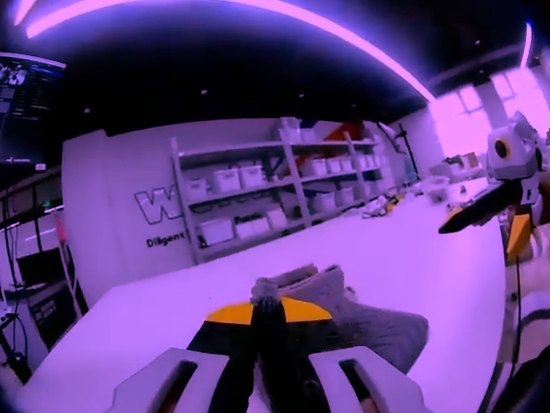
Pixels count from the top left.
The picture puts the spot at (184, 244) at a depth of 253 cm.
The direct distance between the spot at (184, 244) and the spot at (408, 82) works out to 477 cm.
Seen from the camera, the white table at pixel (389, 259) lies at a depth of 45 cm.
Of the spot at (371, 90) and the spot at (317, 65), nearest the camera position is the spot at (317, 65).
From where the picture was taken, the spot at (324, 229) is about 121 cm away.
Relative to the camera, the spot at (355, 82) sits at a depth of 303 cm.
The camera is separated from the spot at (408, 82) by 278 cm.
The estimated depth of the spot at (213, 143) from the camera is 296 cm.
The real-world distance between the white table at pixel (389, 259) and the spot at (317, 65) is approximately 299 cm.
